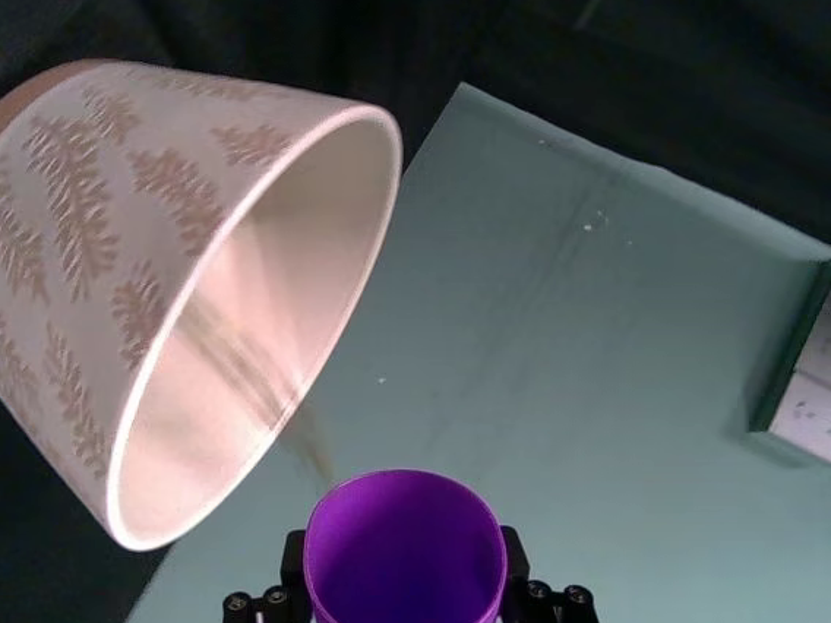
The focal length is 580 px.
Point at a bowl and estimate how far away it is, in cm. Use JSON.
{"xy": [72, 266], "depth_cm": 11.6}
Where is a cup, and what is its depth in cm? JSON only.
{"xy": [405, 565], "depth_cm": 16.9}
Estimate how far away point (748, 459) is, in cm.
70.7
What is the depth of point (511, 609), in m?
0.14
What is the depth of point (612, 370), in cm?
73.6
